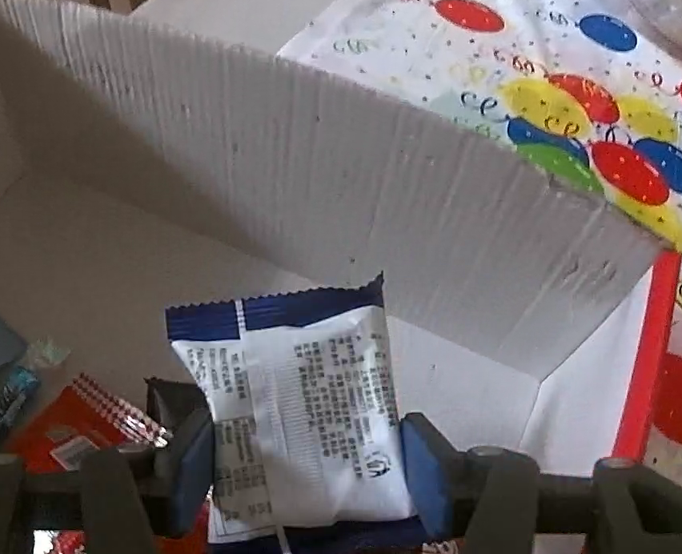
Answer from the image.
Camera distance of the spot at (495, 168)? Use centimetres. A rough figure will do.
=> 17
Guess how far the spot at (547, 217) is from the lens. Use centimetres. A rough figure will do.
=> 17
Find the real distance, not the image one, between the spot at (547, 217) and the spot at (303, 5). Use centimetres. A rough figure will do.
=> 27
What is the distance between the camera and the spot at (138, 134)? Use centimetres. A rough figure will do.
=> 23
From the camera, how far is the spot at (303, 5)? Use centimetres. A rough figure will do.
=> 37
what's the real distance the spot at (138, 134) to the spot at (274, 501)
Use centimetres. A rough figure will do.
=> 16
distance camera the spot at (274, 501)
Use centimetres. A rough figure will do.
=> 13
